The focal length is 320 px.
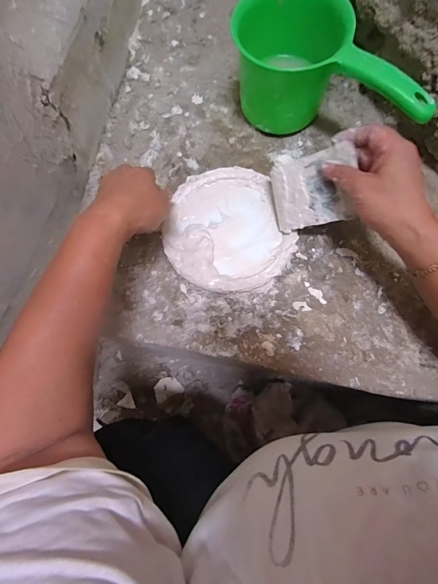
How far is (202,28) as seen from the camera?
1.699ft

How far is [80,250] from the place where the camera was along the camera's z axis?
0.891ft

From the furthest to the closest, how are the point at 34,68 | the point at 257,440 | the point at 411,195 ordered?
the point at 257,440 → the point at 34,68 → the point at 411,195

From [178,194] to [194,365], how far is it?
12.68 inches

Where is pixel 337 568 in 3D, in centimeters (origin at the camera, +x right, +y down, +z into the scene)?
(6.6, 15.4, 17.9)

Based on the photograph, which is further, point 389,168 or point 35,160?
point 35,160

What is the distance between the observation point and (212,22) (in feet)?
1.703

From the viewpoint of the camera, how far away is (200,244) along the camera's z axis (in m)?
0.411

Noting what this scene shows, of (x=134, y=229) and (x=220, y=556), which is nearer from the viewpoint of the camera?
(x=220, y=556)

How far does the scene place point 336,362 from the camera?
1.253ft

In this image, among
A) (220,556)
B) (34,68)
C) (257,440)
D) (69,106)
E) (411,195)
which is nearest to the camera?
(220,556)

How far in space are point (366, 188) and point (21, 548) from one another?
355 millimetres

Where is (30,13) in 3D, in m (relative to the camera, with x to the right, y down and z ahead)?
(-0.182, -0.268, 0.309)

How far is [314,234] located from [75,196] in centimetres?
32.1

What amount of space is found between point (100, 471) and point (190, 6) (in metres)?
0.660

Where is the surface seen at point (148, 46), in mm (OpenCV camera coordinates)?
(-112, -390, 512)

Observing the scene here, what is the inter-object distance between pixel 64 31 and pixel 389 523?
0.534 meters

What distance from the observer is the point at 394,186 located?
0.285 meters

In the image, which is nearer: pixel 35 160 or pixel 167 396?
pixel 35 160

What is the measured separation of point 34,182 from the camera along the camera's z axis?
13.36 inches

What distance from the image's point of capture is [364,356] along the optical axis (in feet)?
1.249

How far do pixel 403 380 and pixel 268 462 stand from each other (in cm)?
21.5

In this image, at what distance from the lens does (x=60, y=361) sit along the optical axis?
0.814 feet
